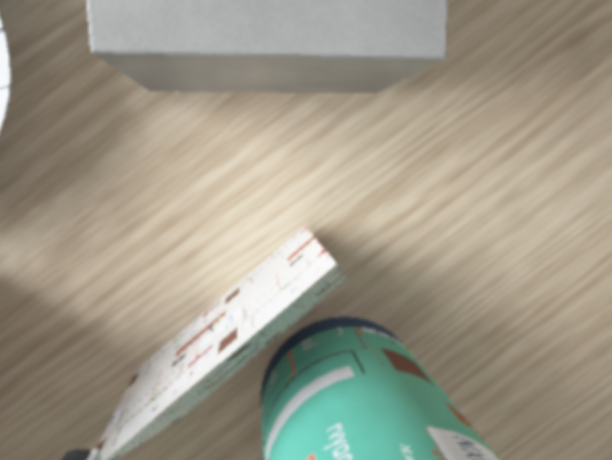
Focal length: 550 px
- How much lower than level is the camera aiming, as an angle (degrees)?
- 80°
